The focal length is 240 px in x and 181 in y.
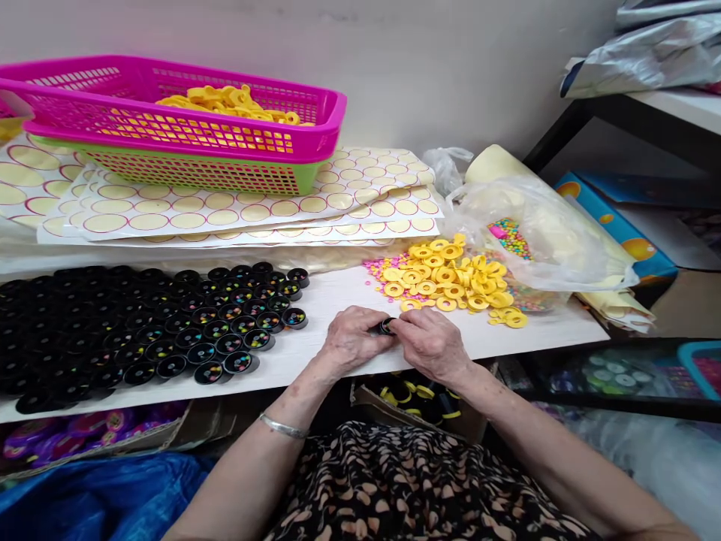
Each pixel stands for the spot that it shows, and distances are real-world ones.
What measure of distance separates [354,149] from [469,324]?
0.491 m

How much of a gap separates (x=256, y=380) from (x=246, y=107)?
1.765ft

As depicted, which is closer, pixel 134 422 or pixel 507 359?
pixel 134 422

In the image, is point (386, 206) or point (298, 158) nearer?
point (298, 158)

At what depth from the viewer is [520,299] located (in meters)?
0.387

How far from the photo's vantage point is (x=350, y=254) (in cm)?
41.1

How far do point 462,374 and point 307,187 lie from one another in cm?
38.4

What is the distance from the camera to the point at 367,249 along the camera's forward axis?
41.5 centimetres

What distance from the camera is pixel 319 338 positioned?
1.153 ft

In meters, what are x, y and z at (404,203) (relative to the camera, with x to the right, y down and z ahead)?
(0.077, -0.155, 0.415)

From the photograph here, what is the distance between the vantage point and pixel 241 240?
1.120 feet

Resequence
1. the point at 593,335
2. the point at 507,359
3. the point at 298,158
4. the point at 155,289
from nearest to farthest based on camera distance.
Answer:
the point at 298,158, the point at 155,289, the point at 593,335, the point at 507,359

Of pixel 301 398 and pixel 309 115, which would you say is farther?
pixel 309 115

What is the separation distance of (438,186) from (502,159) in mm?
195

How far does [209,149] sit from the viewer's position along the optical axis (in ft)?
0.905

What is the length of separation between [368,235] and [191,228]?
25.0 cm

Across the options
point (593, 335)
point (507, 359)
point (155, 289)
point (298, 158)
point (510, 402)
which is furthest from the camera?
point (507, 359)

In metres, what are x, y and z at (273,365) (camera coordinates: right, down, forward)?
(-0.117, 0.170, 0.325)

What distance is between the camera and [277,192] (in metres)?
0.359

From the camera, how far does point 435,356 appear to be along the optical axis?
0.256m

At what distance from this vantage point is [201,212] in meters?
0.338

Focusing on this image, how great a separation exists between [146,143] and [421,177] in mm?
384

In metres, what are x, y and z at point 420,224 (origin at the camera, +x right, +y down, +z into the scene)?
(0.102, -0.105, 0.409)
